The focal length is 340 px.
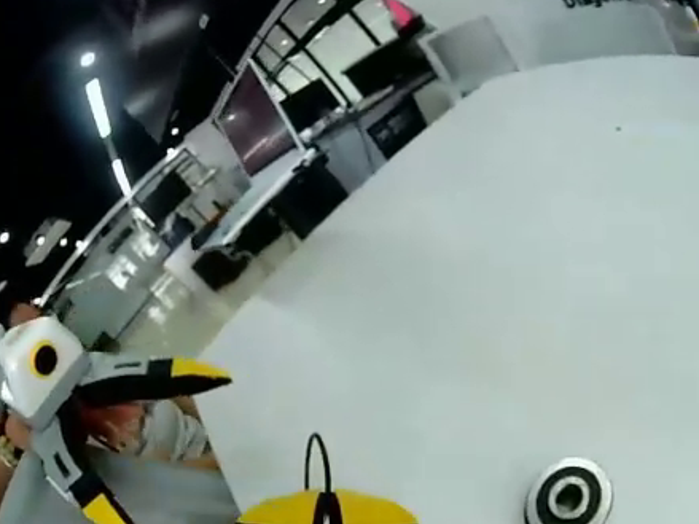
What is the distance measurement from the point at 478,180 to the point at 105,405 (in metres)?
0.473

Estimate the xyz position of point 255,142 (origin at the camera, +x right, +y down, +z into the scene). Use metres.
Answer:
(-0.214, -0.290, 0.743)

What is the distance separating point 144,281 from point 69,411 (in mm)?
5006

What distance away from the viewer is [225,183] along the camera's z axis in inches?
177.45

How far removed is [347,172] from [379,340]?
6.682ft

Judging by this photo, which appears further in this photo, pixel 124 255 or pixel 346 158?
pixel 124 255

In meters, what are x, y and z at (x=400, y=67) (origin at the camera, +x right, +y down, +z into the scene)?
(0.489, -1.832, 2.745)

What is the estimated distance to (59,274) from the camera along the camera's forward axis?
384.2 cm

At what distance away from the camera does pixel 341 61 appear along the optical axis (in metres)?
3.402

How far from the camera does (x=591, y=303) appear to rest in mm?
184

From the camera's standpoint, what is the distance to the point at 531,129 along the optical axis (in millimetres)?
447

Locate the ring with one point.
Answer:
(314, 461)

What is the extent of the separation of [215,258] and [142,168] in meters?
2.321

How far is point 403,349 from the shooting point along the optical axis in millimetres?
257

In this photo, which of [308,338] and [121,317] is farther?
[121,317]

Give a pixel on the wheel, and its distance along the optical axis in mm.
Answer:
(567, 500), 94 mm

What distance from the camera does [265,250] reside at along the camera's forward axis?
11.834 feet

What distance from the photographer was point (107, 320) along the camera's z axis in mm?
4068

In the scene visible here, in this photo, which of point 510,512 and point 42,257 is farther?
point 42,257
